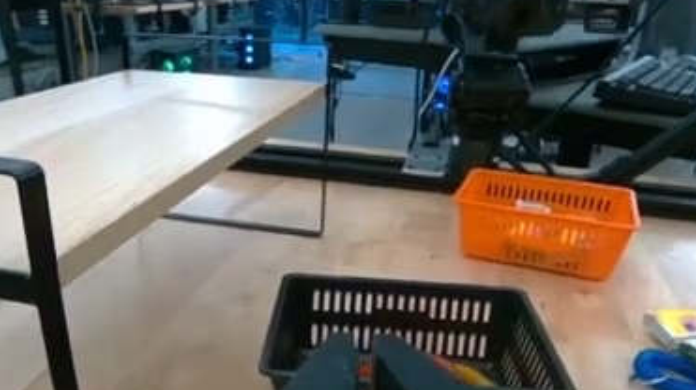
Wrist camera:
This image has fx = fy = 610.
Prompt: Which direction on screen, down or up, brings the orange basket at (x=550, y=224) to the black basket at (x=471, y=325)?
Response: down

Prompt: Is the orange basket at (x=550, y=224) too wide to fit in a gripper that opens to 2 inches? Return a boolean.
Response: True

